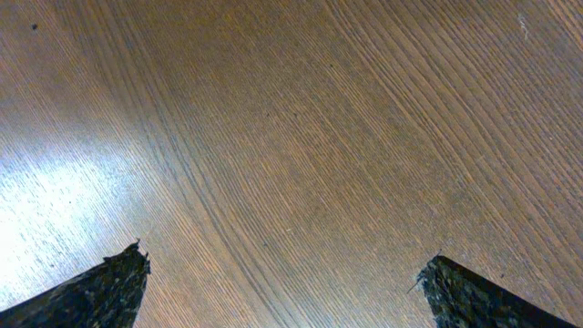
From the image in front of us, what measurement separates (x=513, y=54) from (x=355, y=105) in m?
0.104

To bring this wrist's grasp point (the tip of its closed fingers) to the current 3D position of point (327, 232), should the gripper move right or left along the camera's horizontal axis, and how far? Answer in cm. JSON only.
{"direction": "right", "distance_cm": 2.6}

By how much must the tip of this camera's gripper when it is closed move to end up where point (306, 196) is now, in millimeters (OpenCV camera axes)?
(11, -11, 119)

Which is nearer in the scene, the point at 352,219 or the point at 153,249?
the point at 352,219

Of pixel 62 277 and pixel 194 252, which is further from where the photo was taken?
pixel 62 277

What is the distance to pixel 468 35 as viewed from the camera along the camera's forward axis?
7.60 inches

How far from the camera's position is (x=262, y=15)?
21.6cm

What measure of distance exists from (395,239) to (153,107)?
20.8cm

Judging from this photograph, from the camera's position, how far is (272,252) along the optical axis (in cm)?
22.0

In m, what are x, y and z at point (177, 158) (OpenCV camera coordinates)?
(-0.090, -0.005, 0.231)

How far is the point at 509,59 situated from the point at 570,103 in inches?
1.79

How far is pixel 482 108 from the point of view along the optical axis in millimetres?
193

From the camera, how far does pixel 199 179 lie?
0.228m

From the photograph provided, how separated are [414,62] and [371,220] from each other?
112 millimetres

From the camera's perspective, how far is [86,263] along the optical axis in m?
0.249

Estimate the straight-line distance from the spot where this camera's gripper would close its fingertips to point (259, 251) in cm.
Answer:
13.2

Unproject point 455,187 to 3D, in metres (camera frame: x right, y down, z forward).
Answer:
(0.109, 0.015, 0.197)

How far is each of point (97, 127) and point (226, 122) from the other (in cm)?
11.4

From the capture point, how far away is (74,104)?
9.68 inches

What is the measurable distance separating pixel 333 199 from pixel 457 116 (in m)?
0.100

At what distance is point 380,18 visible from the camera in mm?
202

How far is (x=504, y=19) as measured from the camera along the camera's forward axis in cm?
18.9

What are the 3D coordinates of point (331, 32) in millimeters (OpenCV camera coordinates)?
(28, -94, 208)

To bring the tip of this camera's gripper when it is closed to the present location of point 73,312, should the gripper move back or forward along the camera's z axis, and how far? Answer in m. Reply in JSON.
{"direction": "back", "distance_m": 0.032}

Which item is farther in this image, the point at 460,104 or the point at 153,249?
the point at 153,249
